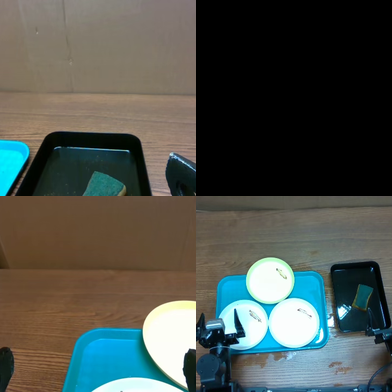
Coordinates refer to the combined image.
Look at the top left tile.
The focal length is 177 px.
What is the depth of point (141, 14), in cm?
48.9
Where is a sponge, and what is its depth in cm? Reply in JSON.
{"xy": [104, 186], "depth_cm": 25.6}
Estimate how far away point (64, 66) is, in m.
0.61
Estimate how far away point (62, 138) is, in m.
0.38
